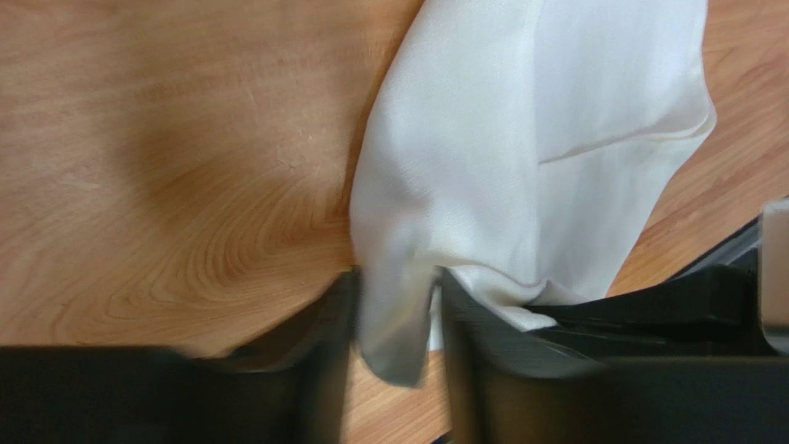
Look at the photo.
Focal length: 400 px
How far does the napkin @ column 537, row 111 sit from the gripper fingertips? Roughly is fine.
Roughly 0.12 meters.
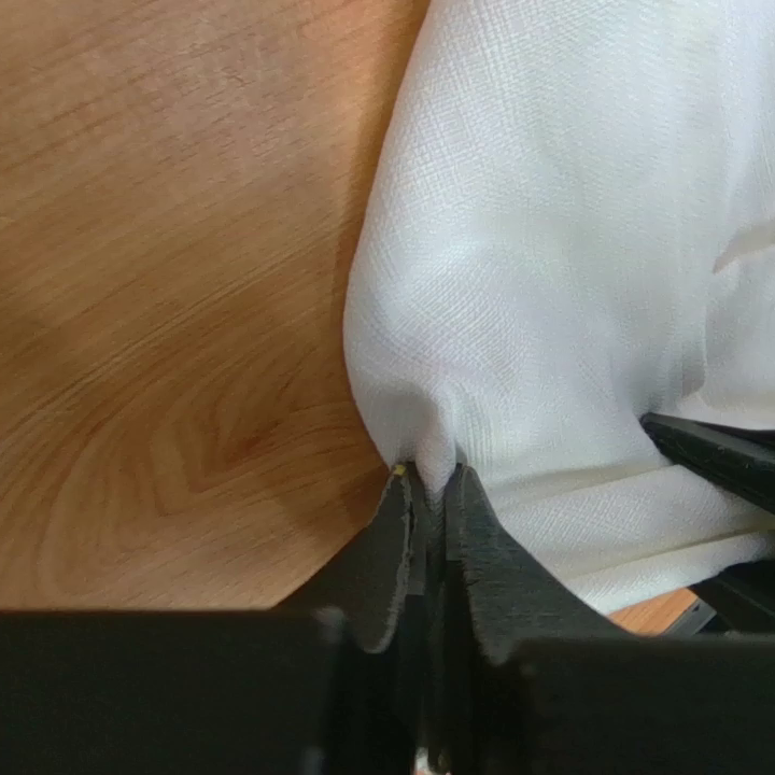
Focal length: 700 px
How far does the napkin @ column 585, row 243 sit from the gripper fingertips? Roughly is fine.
Roughly 0.06 meters.
